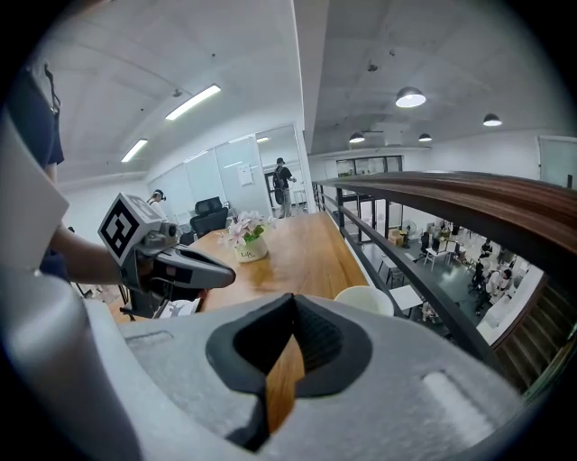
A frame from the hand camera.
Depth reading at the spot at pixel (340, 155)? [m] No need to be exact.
5.0 metres.
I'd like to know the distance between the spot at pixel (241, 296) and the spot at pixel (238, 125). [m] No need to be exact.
3.6 metres.
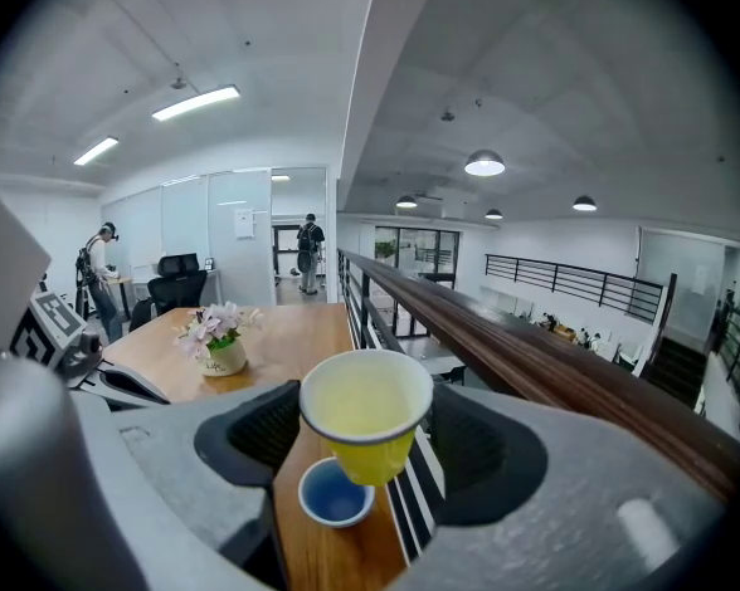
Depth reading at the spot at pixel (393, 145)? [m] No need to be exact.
3.3 metres.
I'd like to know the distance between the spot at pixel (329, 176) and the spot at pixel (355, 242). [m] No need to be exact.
3.1 metres.
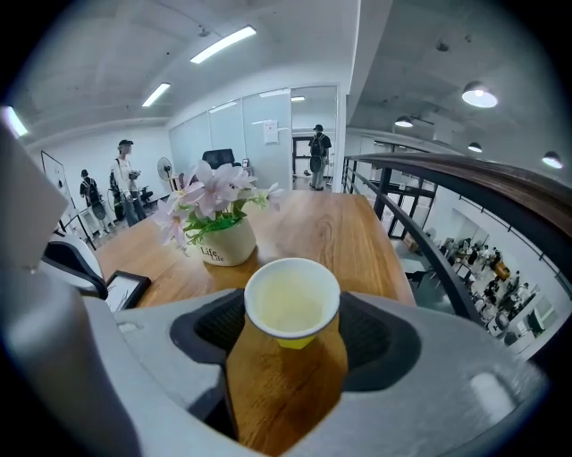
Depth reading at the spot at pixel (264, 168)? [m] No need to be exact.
3.0 metres.
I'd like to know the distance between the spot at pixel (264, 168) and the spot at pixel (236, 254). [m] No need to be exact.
3.1 metres.
